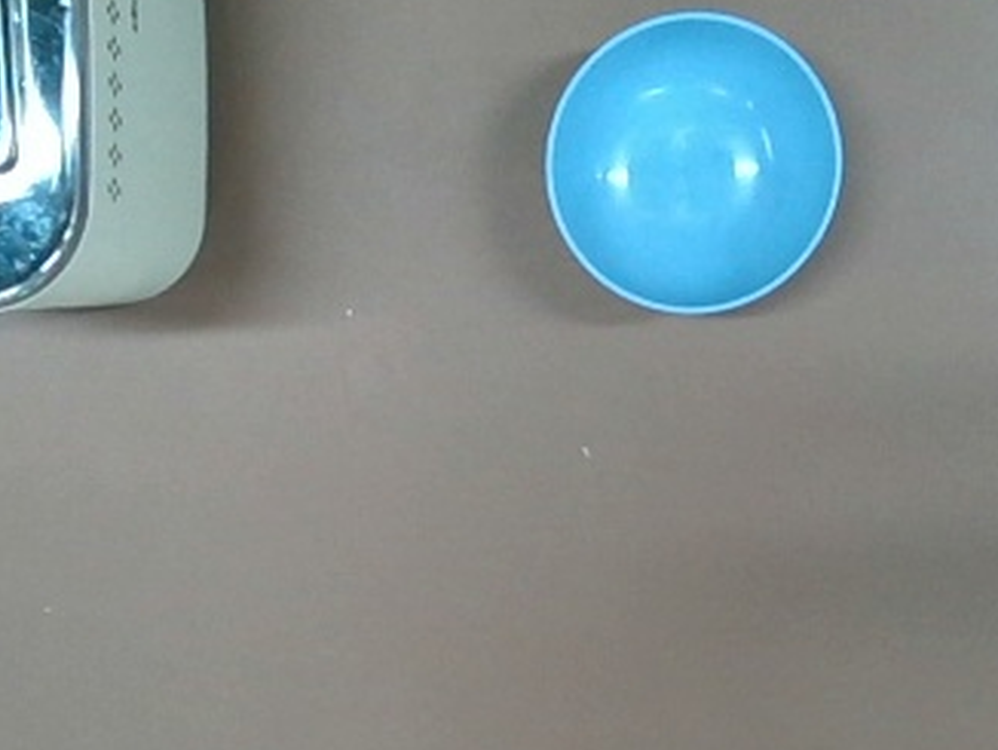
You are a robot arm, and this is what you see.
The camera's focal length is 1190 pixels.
**7 cm of clearance, enough for the blue bowl?**
No.

**What distance separates the blue bowl from the camera? Answer in centimetres. Tell me briefly.**
Roughly 57.1 cm from the viewpoint.

